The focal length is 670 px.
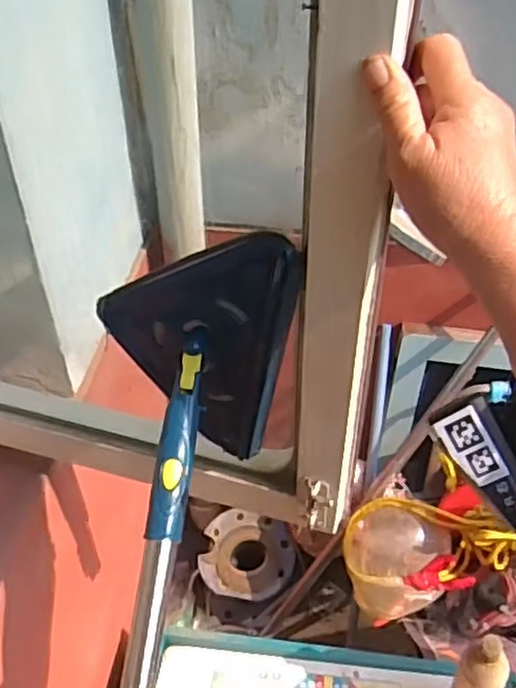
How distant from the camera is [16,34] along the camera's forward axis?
625 millimetres

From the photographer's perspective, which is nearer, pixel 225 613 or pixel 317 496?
pixel 317 496

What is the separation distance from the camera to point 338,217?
424 mm

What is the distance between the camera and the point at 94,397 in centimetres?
91.5

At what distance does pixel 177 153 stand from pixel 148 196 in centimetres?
15.3

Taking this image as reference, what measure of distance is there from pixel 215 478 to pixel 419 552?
2.302 feet

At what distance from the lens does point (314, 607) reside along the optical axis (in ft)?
5.506

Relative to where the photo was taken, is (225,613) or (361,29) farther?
(225,613)

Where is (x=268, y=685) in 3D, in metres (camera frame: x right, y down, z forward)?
(0.018, 0.543, 1.068)

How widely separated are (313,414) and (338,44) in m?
0.297

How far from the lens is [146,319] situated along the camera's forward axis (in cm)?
55.5

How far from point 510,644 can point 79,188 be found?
1050 millimetres

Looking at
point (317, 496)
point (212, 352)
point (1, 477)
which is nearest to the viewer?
point (212, 352)

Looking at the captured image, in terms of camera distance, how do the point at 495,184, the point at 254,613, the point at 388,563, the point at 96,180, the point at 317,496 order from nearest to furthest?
1. the point at 495,184
2. the point at 317,496
3. the point at 96,180
4. the point at 388,563
5. the point at 254,613

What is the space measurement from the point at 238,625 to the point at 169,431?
1228 millimetres

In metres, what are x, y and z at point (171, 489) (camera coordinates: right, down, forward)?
(-0.061, 0.103, 0.479)

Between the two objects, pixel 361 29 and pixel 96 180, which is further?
pixel 96 180

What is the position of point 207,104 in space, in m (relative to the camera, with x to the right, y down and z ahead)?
(-0.077, -0.370, 1.044)

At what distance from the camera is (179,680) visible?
42.13 inches

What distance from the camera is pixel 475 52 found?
958 millimetres

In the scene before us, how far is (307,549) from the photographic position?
59.04 inches

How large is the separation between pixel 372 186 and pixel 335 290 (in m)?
0.087

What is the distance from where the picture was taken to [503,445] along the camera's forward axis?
32.4 cm
